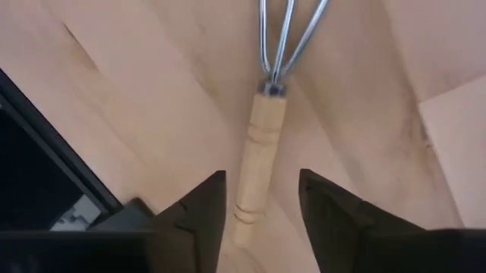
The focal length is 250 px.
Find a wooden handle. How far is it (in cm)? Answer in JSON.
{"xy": [269, 105], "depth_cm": 12.1}
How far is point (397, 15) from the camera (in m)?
0.111
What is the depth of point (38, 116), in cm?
16.3
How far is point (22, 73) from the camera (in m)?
0.151
